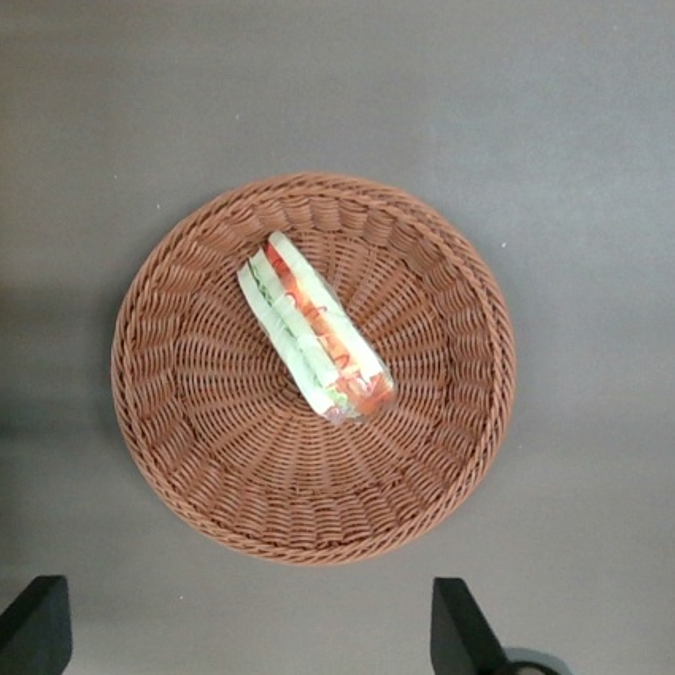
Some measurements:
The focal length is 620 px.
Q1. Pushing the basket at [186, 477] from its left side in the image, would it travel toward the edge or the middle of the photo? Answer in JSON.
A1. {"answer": "the middle"}

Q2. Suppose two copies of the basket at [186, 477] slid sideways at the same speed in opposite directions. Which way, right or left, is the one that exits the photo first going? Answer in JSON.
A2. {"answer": "left"}

